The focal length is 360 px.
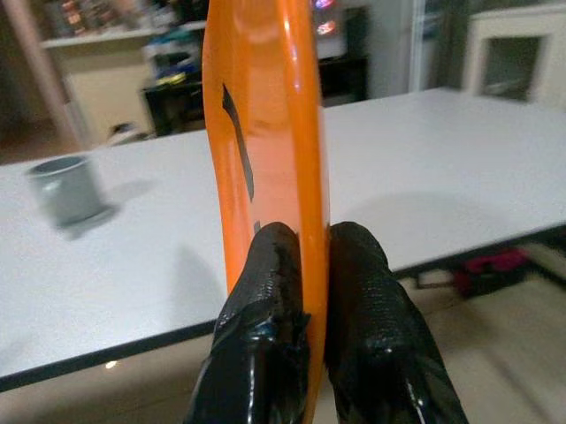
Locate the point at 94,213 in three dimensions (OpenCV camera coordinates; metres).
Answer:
(-0.265, 0.008, 0.503)

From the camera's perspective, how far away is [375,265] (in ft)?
0.24

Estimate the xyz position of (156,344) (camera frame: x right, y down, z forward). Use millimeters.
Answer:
(-96, 106, 275)

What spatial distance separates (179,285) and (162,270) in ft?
0.12

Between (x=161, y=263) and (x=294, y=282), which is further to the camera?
(x=161, y=263)

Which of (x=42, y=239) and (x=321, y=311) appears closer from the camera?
(x=321, y=311)

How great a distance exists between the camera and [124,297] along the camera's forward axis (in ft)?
1.06

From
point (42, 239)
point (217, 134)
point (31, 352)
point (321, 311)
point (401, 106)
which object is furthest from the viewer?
point (401, 106)

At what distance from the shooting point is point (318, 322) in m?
0.07

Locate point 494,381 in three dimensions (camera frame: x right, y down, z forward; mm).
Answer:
(535, 436, 897)

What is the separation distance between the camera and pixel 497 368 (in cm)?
92.5

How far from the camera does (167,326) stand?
0.925 feet

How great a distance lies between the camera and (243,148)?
16.0 centimetres

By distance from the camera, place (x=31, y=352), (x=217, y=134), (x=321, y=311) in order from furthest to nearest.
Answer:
(x=31, y=352)
(x=217, y=134)
(x=321, y=311)

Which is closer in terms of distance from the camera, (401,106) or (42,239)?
(42,239)

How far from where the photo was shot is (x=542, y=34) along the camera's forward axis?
0.99 metres

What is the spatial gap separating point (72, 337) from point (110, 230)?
18.6 centimetres

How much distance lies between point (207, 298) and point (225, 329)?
25.5 cm

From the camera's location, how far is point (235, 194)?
0.633ft

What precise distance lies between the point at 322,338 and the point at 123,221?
0.46m

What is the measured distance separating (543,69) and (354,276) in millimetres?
1252

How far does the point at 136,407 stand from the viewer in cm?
94.6

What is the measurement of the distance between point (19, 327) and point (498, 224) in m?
0.45
